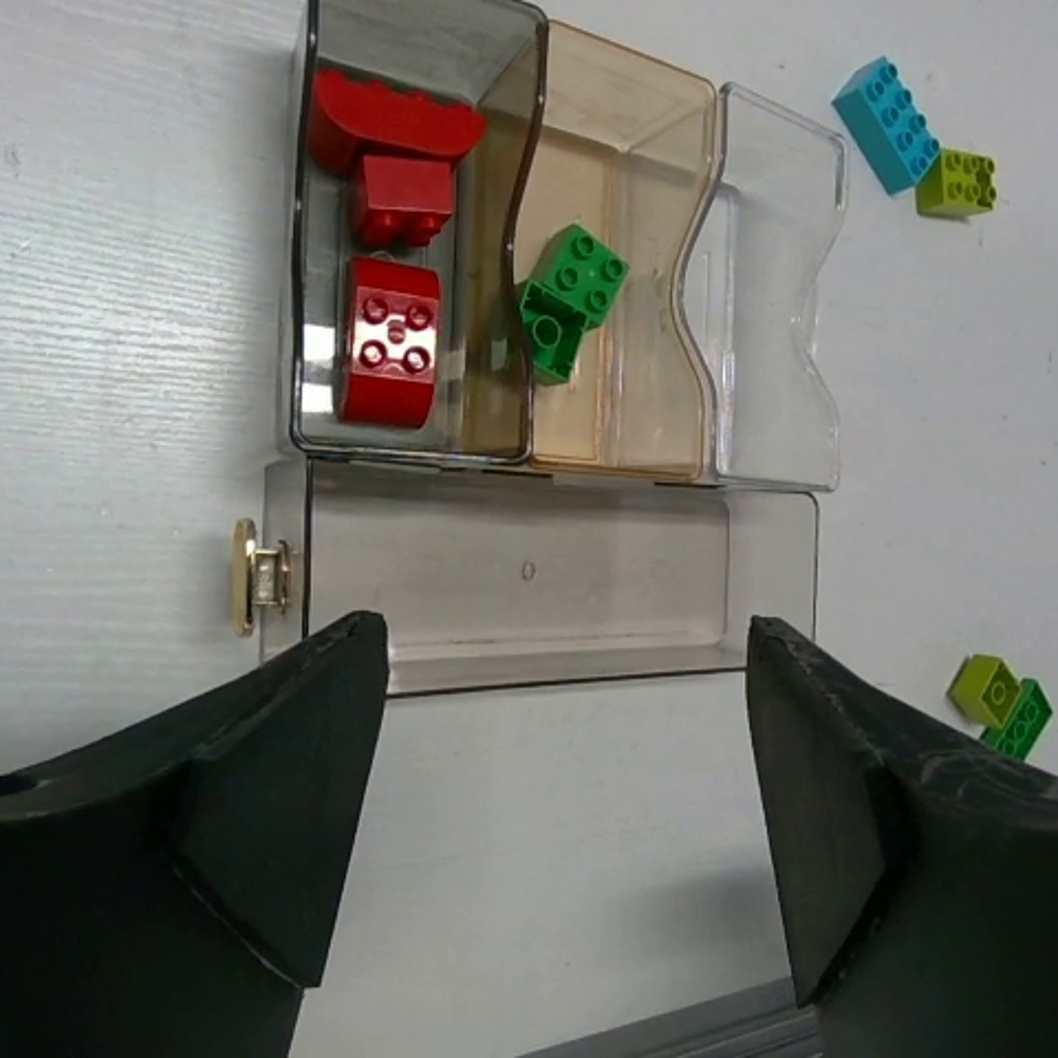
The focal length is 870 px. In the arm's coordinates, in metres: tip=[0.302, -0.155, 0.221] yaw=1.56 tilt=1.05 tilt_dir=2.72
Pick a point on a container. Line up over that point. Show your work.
Container: at (774, 214)
Spot straight below the gripper: (272, 599)
Error right in the image ≈ 0.237 m
Error up in the image ≈ 0.191 m
Image right, in the arm's axes = (cos(yaw), sin(yaw)) = (cos(1.56), sin(1.56)) = (0.011, 1.000)
Image up, in the arm's axes = (-sin(yaw), cos(yaw)) = (-1.000, 0.011)
Move = error right × image right + error up × image up = 0.237 × (0.011, 1.000) + 0.191 × (-1.000, 0.011) = (-0.188, 0.239) m
Goal = tip + move = (0.302, -0.155) + (-0.188, 0.239) = (0.114, 0.084) m
Length of the move = √((-0.188)² + 0.239²) = 0.304 m
Lined up to begin with (within 0.02 m)? 0.304 ≥ 0.02, so no
